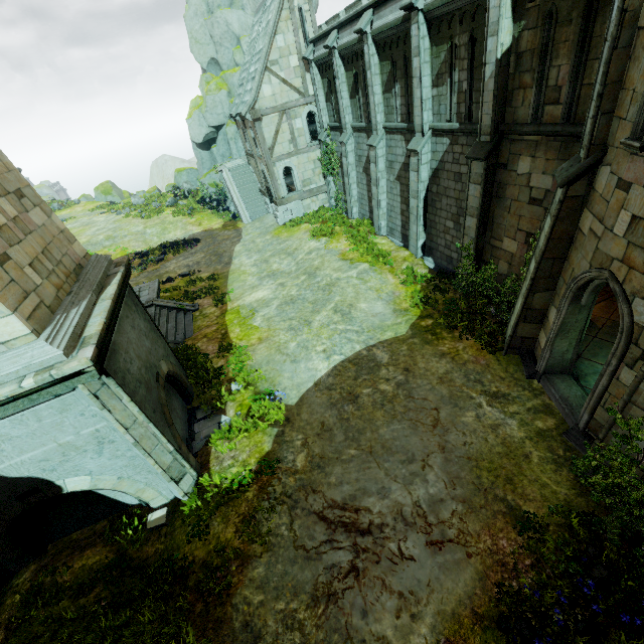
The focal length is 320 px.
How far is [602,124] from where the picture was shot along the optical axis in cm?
634

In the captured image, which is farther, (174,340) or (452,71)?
(174,340)

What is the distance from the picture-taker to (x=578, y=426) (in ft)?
25.8

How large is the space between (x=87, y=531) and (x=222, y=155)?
3655 cm

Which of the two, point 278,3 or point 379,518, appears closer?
point 379,518

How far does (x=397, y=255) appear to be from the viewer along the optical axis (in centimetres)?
1642

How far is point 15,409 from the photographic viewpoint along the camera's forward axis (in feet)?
18.3

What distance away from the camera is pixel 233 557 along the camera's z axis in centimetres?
702

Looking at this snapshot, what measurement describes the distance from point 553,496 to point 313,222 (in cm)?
1973

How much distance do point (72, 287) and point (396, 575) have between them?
30.4ft

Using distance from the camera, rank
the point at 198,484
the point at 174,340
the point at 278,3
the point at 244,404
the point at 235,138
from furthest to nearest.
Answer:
the point at 235,138, the point at 278,3, the point at 174,340, the point at 244,404, the point at 198,484

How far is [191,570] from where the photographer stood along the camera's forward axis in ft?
23.0

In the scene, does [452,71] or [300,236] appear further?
[300,236]

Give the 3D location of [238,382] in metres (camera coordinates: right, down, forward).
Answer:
(-2.95, 2.16, 11.45)

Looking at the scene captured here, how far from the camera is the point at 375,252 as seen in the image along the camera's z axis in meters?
16.6

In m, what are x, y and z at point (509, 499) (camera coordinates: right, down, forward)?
(4.14, 3.92, 7.11)

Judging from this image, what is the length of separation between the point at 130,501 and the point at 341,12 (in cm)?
3000

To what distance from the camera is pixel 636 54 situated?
5.50m

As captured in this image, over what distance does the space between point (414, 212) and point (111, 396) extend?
1386 cm

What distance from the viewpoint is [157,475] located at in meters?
7.73

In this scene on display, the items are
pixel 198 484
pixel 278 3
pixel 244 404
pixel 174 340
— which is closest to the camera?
pixel 198 484

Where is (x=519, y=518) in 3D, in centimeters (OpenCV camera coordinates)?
(417, 415, 679)

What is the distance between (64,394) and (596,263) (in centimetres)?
1086
